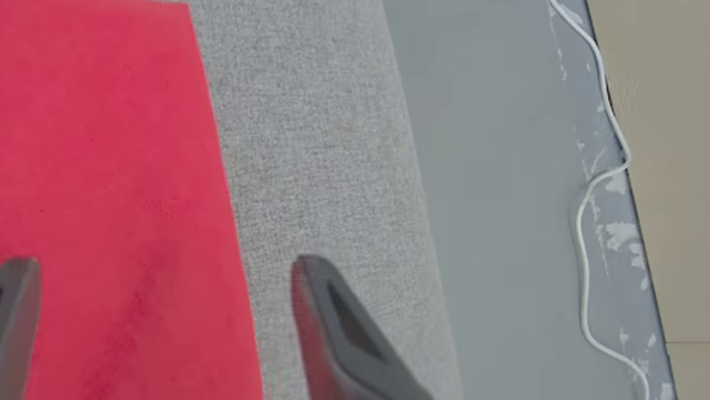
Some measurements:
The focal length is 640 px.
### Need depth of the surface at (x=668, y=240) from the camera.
Its depth is about 97.1 cm.

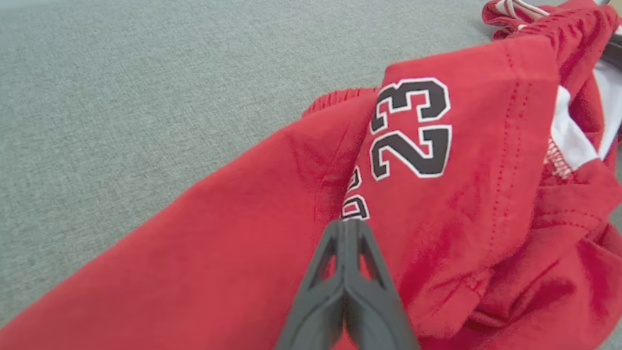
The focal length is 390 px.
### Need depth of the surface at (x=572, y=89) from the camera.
Its depth is about 15.0 cm.

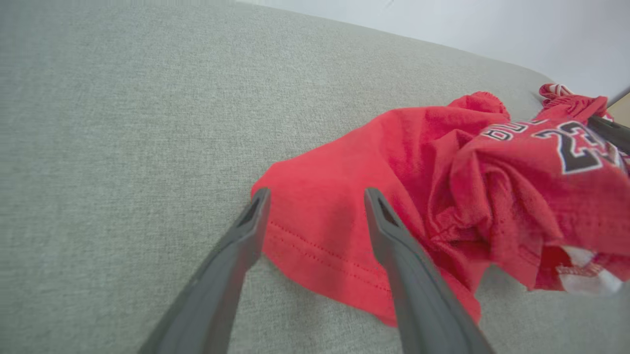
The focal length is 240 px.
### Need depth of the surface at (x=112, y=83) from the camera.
Its depth is about 15.6 cm.

